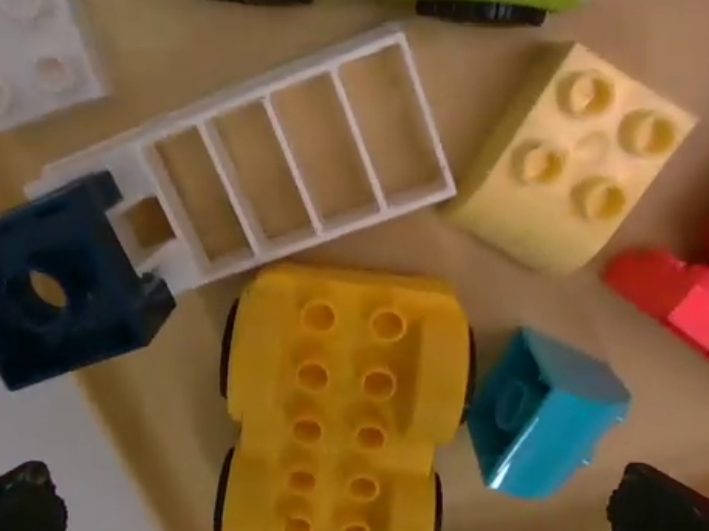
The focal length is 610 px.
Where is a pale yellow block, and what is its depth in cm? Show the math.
Location: (571, 157)
Edges: (511, 257), (625, 75)
Size in the image = √((625 − 511)² + (257 − 75)²) = 215 px
Real size ≈ 4.7 cm
Distance = focal length × real size / size in the image = 610 × 4.7 / 215 = 13.3 cm
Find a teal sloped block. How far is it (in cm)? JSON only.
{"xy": [544, 412], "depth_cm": 14.7}
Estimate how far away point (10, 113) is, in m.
0.144
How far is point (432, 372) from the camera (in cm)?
14.1
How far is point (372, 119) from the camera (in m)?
0.148
